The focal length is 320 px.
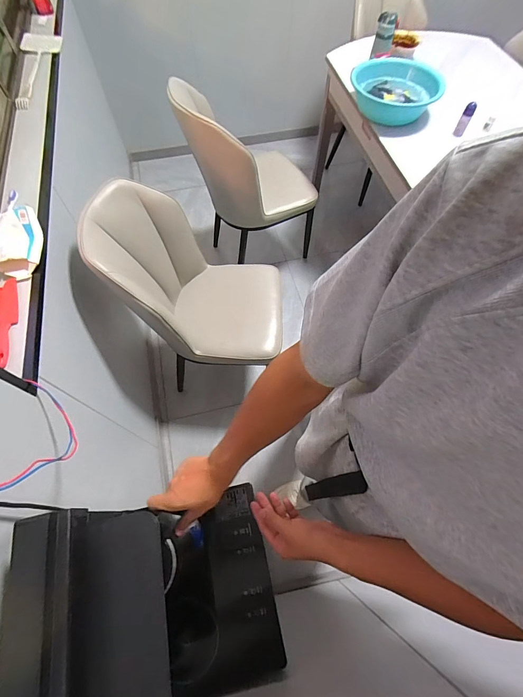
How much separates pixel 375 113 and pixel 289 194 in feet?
1.633

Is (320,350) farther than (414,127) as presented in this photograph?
No

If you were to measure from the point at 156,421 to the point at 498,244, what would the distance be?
54.61 inches

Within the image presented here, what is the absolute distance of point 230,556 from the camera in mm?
654

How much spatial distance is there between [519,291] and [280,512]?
514 millimetres

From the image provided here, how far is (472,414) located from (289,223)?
191.2 cm

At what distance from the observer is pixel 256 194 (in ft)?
4.554

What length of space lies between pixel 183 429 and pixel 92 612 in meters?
1.003

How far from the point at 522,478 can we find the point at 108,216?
105.0 cm

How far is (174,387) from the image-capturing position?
1563mm

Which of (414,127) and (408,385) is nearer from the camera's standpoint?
(408,385)

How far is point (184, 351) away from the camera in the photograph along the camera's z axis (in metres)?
1.182

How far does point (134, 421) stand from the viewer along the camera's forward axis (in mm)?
1278

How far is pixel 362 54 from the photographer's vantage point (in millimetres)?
1858

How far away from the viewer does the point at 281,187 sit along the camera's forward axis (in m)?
1.595

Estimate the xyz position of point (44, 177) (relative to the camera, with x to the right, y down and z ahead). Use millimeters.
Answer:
(-671, -529, 993)

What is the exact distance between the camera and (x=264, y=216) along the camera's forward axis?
1.502 m

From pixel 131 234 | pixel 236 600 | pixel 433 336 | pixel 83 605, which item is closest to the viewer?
pixel 433 336

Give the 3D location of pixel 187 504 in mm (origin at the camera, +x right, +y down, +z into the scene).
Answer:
(-118, 247, 510)

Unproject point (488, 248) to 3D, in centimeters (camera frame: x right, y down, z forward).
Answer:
(14.3, -6.3, 20.2)

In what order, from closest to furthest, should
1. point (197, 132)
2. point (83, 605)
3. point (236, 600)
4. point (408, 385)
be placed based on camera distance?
point (408, 385)
point (83, 605)
point (236, 600)
point (197, 132)

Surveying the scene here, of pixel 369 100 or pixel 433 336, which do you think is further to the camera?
pixel 369 100

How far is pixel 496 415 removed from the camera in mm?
210
